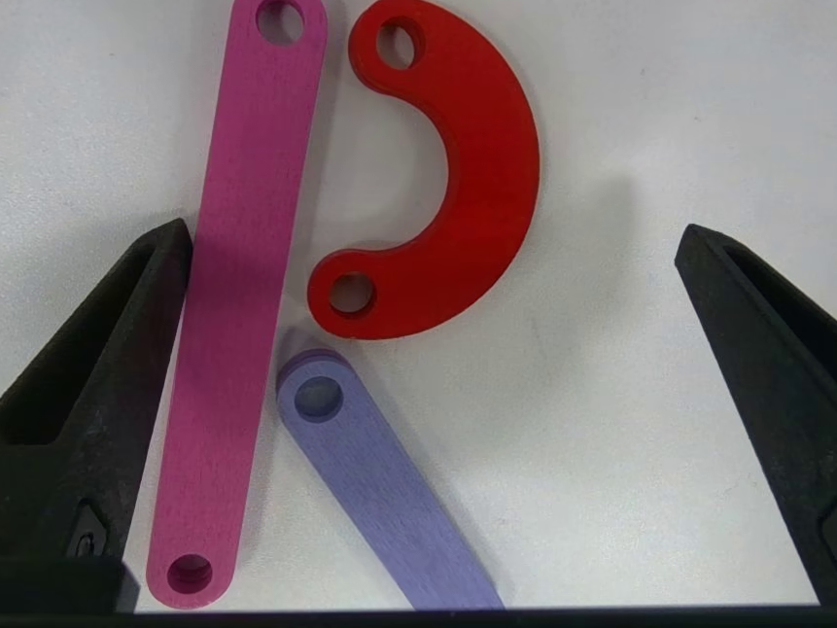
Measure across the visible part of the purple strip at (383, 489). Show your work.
True size ~ 1.9 cm
Opposite edges: (346, 514), (417, 467)
Size in the image = sqrt((417 - 346)**2 + (514 - 467)**2) = 85 px
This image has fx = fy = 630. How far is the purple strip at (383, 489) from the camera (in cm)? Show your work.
Depth = focal length * true size / size in the image = 630 * 1.9 / 85 = 14.1 cm
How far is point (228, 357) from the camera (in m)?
0.127
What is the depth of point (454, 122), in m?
0.130
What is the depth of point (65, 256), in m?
0.122
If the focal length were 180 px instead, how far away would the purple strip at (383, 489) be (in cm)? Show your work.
Depth = focal length * true size / size in the image = 180 * 1.9 / 85 = 4.0 cm
